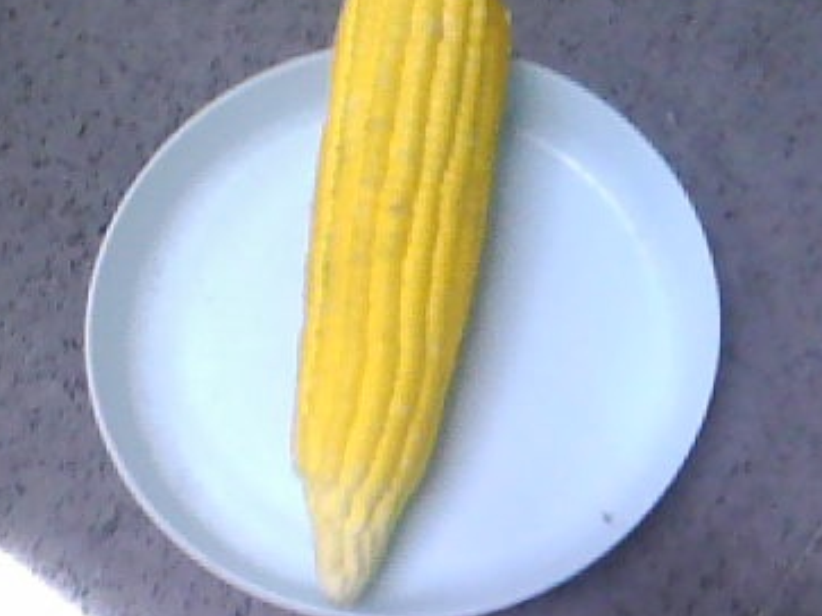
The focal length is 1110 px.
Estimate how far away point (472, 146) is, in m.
0.303
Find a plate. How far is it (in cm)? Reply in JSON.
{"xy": [592, 347], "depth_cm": 33.6}
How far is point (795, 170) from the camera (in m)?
0.352
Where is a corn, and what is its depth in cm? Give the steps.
Location: (420, 60)
Edge pixels: (307, 268), (473, 292)
Size in pixels = √((473 - 307)² + (292 - 268)²) = 168 px
True size ≈ 4.6 cm
Distance from the camera = focal length × true size / size in pixels = 1110 × 4.6 / 168 = 30.4 cm
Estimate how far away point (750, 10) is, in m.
0.367
